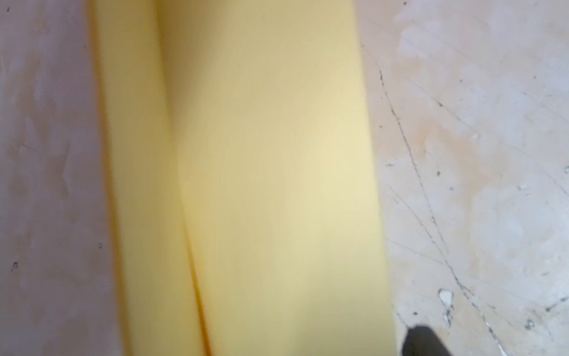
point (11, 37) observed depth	213 mm.
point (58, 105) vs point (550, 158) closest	Point (550, 158).
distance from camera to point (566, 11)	153 mm.
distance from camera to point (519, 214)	168 mm.
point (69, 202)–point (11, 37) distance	89 mm.
